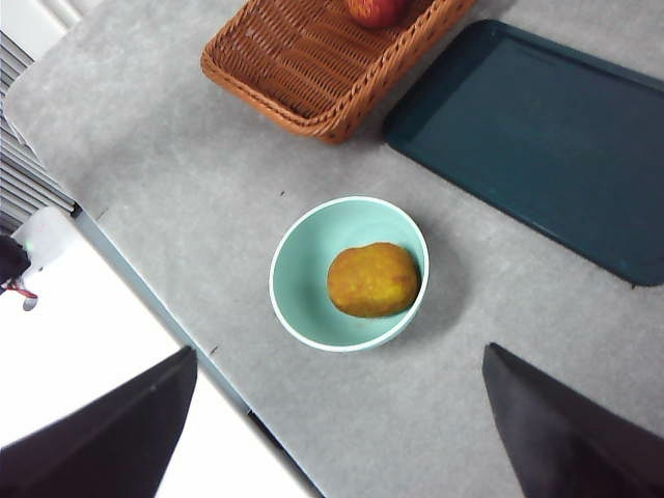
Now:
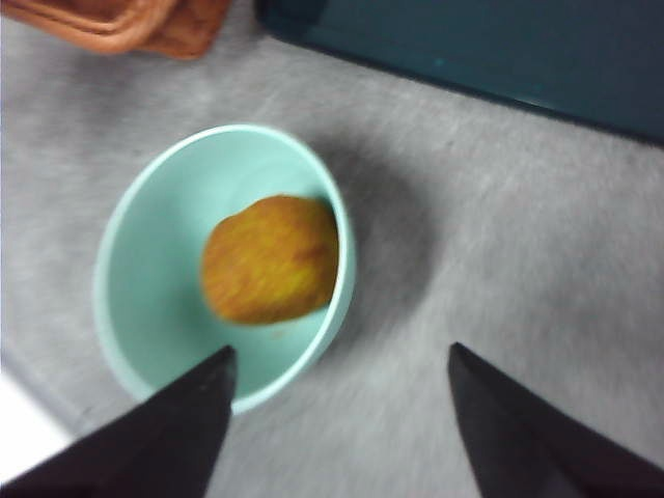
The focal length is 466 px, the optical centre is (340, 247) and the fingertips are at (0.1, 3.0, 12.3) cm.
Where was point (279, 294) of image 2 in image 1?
[379, 296]
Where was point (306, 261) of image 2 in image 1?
[398, 283]
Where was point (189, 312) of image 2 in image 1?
[308, 298]
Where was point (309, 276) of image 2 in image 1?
[398, 291]
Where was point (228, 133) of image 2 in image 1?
[367, 201]
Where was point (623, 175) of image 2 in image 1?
[584, 281]
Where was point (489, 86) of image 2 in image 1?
[519, 212]
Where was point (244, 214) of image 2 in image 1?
[366, 248]
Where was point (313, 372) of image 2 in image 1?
[378, 352]
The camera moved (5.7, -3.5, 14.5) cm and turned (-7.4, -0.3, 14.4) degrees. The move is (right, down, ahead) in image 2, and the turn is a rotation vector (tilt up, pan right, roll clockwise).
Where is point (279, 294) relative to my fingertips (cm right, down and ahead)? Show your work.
Same point in image 1: (379, 296)
Lens distortion: small
Without the rotation = (379, 296) rotated by (7.4, 0.3, -14.4) degrees = (385, 225)
Parallax in x = 385 - 279 = 106 px
Pixels from centre = 385 - 340 = 45 px
Depth = (focal length × move right - pixels from centre × move ahead) / parallax = (466 × 5.7 - 45 × 14.5) / 106 = (2656.2 - 652.5) / 106 = 2003.7 / 106 = 18.9 cm
Right of the camera = (x - centre x) × depth / focal length = (279 - 340) × 18.9 / 466 = -2.5 cm
Down from the camera = (y - centre y) × depth / focal length = (294 - 247) × 18.9 / 466 = 1.9 cm
From the fingertips = (right, down, depth) - fingertips = (-2.5, 1.9, 18.9) - (0.1, 3.0, 12.3) = (-2.6, -1.1, 6.6) cm
Between the fingers? no
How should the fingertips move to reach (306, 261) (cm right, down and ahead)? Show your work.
Same point in image 1: (398, 283)
Lens distortion: small
Without the rotation = (398, 283) rotated by (7.4, 0.3, -14.4) degrees = (400, 207)
Parallax in x = 400 - 306 = 94 px
Pixels from centre = 400 - 340 = 60 px
Depth = (focal length × move right - pixels from centre × move ahead) / parallax = (466 × 5.7 - 60 × 14.5) / 94 = (2656.2 - 870) / 94 = 1786.2 / 94 = 19.0 cm
Right of the camera = (x - centre x) × depth / focal length = (306 - 340) × 19.0 / 466 = -1.4 cm
Down from the camera = (y - centre y) × depth / focal length = (261 - 247) × 19.0 / 466 = 0.6 cm
From the fingertips = (right, down, depth) - fingertips = (-1.4, 0.6, 19.0) - (0.1, 3.0, 12.3) = (-1.5, -2.4, 6.7) cm
Between the fingers? no
